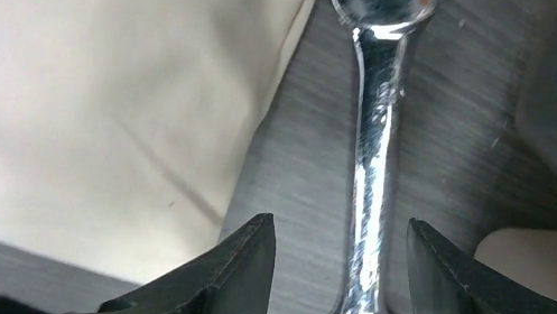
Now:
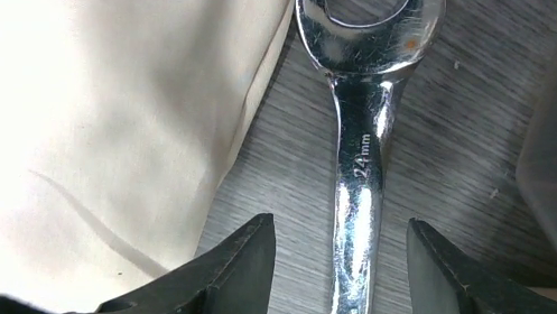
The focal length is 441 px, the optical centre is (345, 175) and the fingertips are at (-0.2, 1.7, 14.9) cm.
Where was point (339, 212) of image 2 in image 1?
[359, 161]
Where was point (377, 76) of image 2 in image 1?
[394, 29]
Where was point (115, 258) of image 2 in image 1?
[168, 189]
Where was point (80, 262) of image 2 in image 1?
[136, 192]
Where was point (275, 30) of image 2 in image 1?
out of view
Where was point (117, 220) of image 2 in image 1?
[170, 154]
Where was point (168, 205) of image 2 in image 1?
[215, 141]
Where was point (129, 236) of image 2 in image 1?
[180, 169]
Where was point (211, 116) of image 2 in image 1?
[255, 60]
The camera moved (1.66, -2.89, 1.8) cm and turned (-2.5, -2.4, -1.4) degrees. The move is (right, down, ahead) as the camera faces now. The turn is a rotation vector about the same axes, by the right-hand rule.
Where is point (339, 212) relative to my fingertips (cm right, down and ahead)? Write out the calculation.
Same point in image 1: (359, 161)
Lens distortion: small
Without the rotation = (359, 161) rotated by (2.5, 2.4, 1.4) degrees = (378, 142)
Disparity in y = 142 - 212 = -70 px
Pixels from centre = 142 - 175 = -33 px
Depth = (focal length · move down - pixels from centre · move ahead) / disparity = (441 · (-2.89) - (-33) · 1.8) / (-70) = (-1274.49 - (-59.4)) / (-70) = -1215.09 / (-70) = 17.4 cm
Right of the camera = (x - centre x) · depth / focal length = (339 - 345) · 17.4 / 441 = -0.2 cm
Down from the camera = (y - centre y) · depth / focal length = (212 - 175) · 17.4 / 441 = 1.5 cm
Offset = (right, down, depth) - fingertips = (-0.2, 1.5, 17.4) - (-0.2, 1.7, 14.9) = (0.0, -0.2, 2.5) cm
Between the fingers? no
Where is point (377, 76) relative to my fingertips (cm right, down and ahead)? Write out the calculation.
Same point in image 1: (394, 29)
Lens distortion: small
Without the rotation = (394, 29) rotated by (2.5, 2.4, 1.4) degrees = (418, 8)
Disparity in y = 8 - 76 = -68 px
Pixels from centre = 8 - 175 = -167 px
Depth = (focal length · move down - pixels from centre · move ahead) / disparity = (441 · (-2.89) - (-167) · 1.8) / (-68) = (-1274.49 - (-300.6)) / (-68) = -973.89 / (-68) = 14.3 cm
Right of the camera = (x - centre x) · depth / focal length = (377 - 345) · 14.3 / 441 = 1.0 cm
Down from the camera = (y - centre y) · depth / focal length = (76 - 175) · 14.3 / 441 = -3.2 cm
Offset = (right, down, depth) - fingertips = (1.0, -3.2, 14.3) - (-0.2, 1.7, 14.9) = (1.2, -4.9, -0.6) cm
Between the fingers? no
